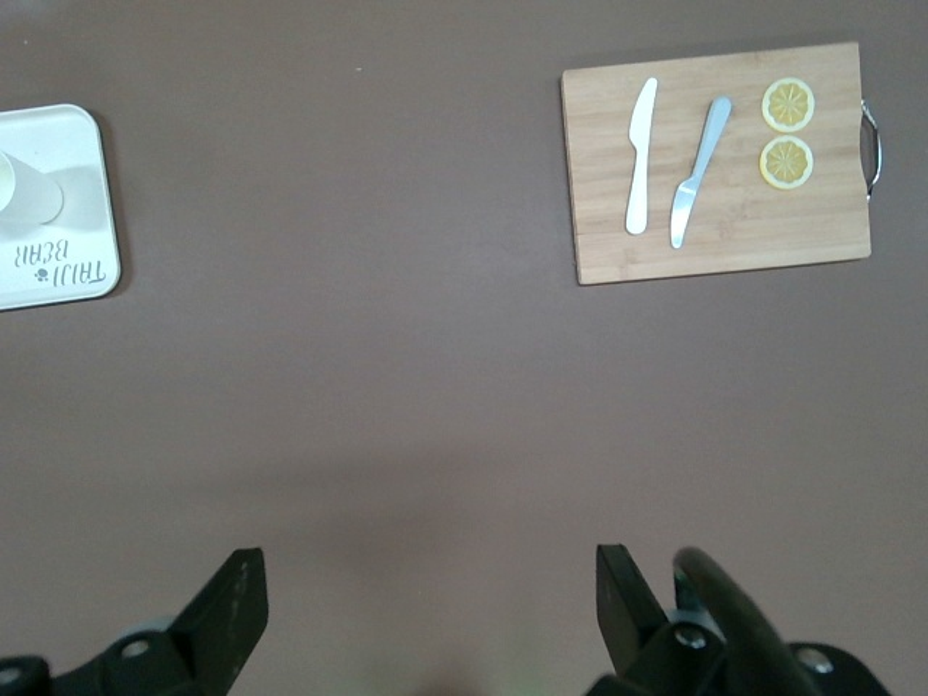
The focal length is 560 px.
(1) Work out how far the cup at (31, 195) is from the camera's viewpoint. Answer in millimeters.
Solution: approximately 621 millimeters
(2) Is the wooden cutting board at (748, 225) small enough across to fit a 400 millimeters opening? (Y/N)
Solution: Y
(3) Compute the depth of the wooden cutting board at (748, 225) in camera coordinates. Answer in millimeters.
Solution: approximately 622 millimeters
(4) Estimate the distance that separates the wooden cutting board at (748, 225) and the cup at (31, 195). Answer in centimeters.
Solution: approximately 80.2 centimeters
